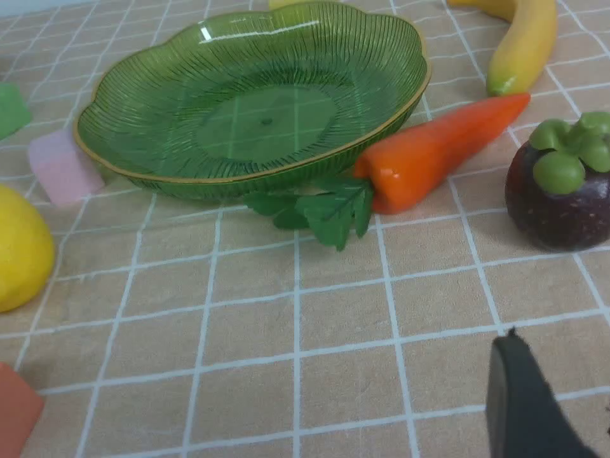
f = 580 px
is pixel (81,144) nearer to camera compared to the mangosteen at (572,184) No
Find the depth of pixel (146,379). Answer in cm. 28.4
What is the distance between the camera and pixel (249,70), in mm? 500
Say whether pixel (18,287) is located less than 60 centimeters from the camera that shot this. Yes
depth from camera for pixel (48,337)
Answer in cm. 31.8
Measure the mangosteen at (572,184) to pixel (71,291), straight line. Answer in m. 0.276
